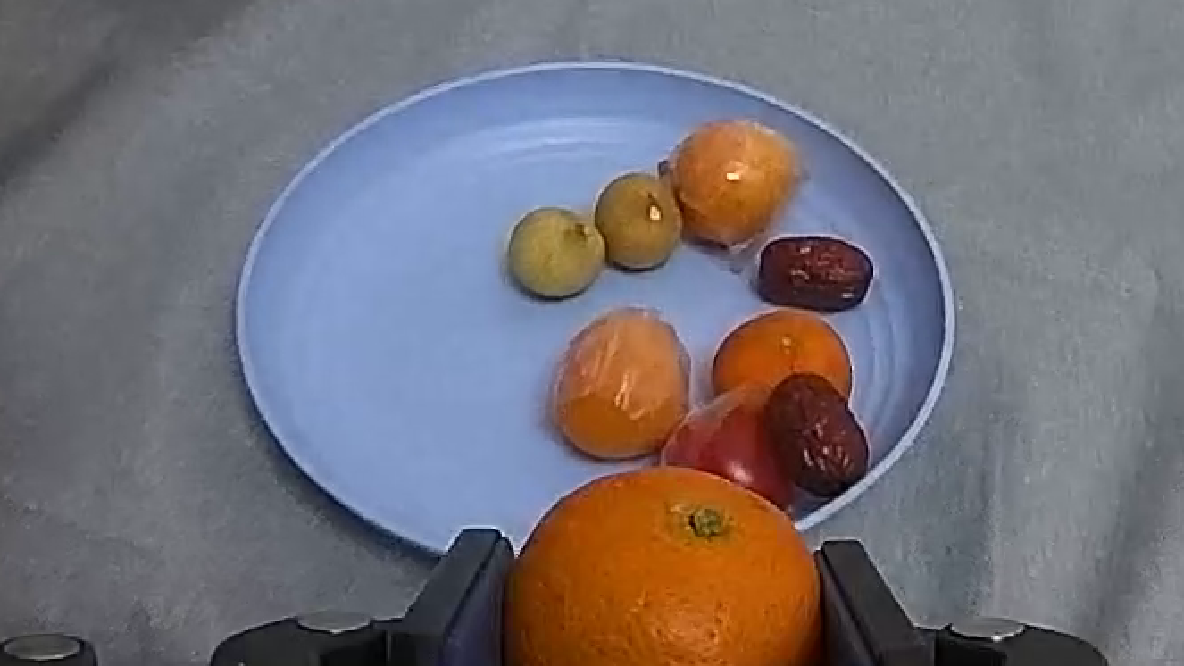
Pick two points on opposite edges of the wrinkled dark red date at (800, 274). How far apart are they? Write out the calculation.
Real size ~ 3.4 cm
Edges: (758, 274), (872, 274)
Size in the image = 872 - 758 = 114 px
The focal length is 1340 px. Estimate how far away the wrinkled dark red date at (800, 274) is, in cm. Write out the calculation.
Depth = focal length * real size / size in the image = 1340 * 3.4 / 114 = 40.0 cm
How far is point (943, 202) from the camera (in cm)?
43.8
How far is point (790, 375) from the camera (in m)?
0.33
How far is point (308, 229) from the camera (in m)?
0.39
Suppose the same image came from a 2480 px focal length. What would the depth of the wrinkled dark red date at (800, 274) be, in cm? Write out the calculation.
Depth = focal length * real size / size in the image = 2480 * 3.4 / 114 = 74.0 cm
